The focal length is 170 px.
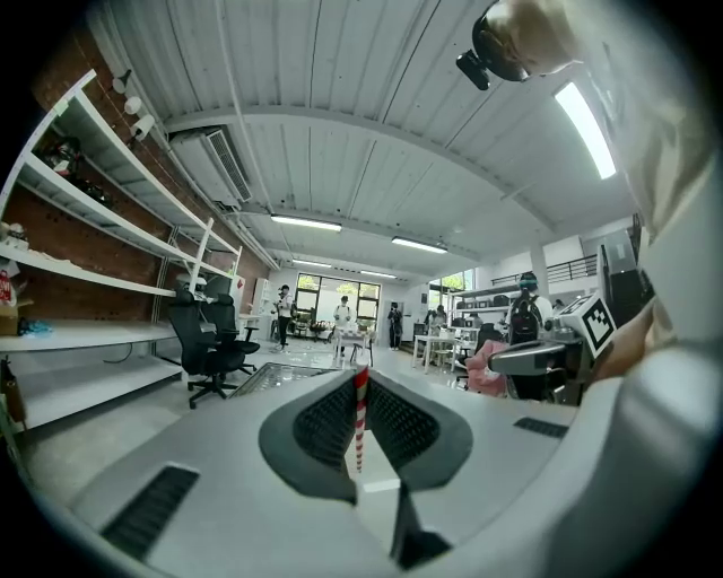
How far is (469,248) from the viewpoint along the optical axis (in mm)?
3643

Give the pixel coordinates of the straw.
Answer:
(359, 416)

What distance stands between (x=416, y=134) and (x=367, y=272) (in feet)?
13.658

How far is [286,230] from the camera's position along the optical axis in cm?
379.4

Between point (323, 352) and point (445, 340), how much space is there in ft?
9.950

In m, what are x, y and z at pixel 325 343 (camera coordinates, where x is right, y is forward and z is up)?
(-1.198, 5.543, -1.890)

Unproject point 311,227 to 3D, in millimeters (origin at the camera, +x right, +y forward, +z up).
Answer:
(-1109, 3572, 1346)

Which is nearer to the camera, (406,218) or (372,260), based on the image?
(406,218)

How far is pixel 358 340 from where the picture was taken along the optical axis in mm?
3340

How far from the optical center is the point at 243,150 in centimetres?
156.1

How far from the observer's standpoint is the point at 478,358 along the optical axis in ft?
6.714

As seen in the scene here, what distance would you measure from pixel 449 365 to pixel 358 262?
3756 mm

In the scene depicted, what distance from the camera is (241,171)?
190.2cm

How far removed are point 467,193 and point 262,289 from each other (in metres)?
5.599

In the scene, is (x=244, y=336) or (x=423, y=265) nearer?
(x=244, y=336)

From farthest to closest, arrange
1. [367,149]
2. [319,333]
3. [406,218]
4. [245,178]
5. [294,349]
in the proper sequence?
1. [319,333]
2. [294,349]
3. [406,218]
4. [245,178]
5. [367,149]

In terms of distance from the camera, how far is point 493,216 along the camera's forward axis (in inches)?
91.67

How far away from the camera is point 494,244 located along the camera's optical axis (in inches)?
124.74
